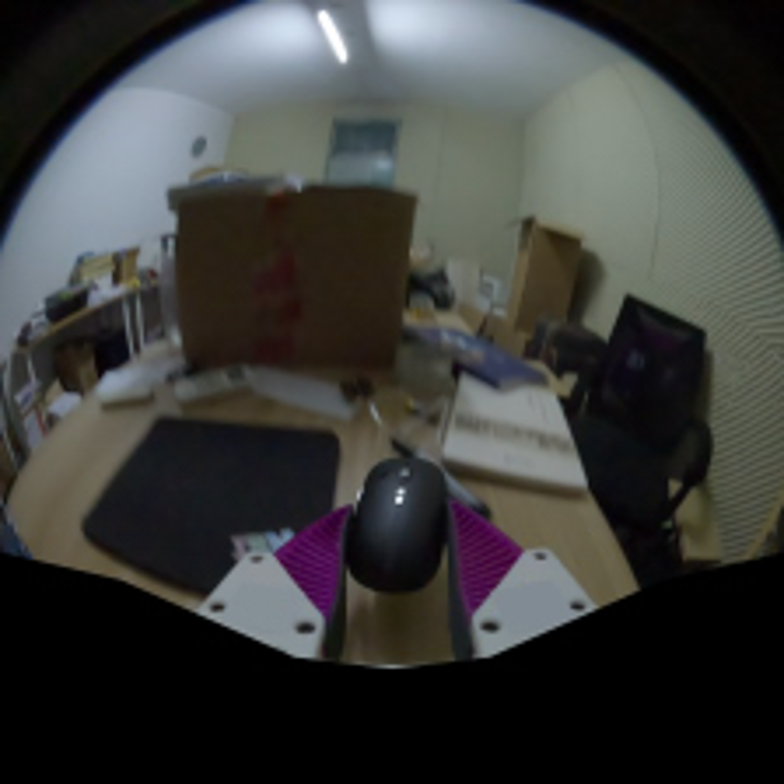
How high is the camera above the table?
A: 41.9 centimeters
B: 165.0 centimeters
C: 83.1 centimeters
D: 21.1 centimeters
D

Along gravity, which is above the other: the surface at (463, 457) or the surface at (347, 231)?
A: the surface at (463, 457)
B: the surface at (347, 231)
B

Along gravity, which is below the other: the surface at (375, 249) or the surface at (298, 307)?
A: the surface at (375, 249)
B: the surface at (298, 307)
B

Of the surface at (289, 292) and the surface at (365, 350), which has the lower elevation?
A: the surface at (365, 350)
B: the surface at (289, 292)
A

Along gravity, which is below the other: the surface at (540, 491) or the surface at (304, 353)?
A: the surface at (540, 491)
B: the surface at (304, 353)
A

